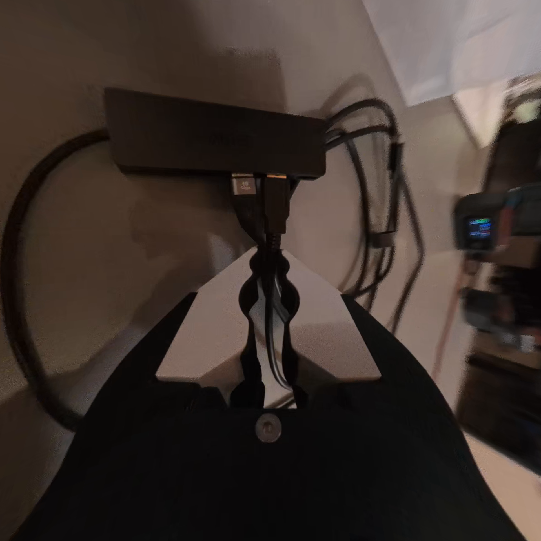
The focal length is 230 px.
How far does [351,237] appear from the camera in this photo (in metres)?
0.212

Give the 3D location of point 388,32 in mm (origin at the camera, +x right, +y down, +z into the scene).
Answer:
(92, -185, 176)

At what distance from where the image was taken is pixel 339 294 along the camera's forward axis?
95 millimetres

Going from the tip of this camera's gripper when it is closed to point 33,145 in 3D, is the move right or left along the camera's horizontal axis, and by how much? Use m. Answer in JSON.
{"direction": "left", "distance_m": 0.096}

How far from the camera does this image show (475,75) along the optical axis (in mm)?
172

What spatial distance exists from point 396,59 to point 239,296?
0.789 ft

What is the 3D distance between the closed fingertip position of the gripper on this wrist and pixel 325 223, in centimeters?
6.5

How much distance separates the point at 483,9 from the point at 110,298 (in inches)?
10.92

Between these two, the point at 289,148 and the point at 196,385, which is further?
the point at 289,148

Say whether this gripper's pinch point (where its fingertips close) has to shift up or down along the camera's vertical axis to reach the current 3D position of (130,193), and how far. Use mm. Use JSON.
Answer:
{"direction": "up", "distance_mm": 24}

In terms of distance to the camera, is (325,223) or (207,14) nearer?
(207,14)

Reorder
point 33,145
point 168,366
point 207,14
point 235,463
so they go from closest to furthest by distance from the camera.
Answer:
point 235,463 → point 168,366 → point 33,145 → point 207,14

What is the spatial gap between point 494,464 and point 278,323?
441.7 centimetres

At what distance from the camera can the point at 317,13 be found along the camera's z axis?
151mm

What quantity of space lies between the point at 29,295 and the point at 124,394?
0.259ft

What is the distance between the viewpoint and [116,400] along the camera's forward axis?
0.059 meters

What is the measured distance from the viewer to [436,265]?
0.325m

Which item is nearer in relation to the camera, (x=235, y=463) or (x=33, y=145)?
(x=235, y=463)

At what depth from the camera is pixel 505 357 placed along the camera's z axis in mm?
2879

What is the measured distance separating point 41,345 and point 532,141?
0.688 meters

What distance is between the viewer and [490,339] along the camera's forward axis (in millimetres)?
2972

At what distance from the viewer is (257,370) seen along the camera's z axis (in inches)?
6.86

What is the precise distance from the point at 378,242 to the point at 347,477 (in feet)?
0.628

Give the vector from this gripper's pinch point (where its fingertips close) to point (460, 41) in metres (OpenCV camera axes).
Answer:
(0.134, -0.147, 0.006)

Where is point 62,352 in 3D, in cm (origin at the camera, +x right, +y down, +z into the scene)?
(-9.9, 3.9, 10.8)

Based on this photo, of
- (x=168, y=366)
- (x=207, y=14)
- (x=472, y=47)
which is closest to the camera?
(x=168, y=366)

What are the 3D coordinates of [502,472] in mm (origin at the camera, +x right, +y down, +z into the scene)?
(2775, 2417, 2718)
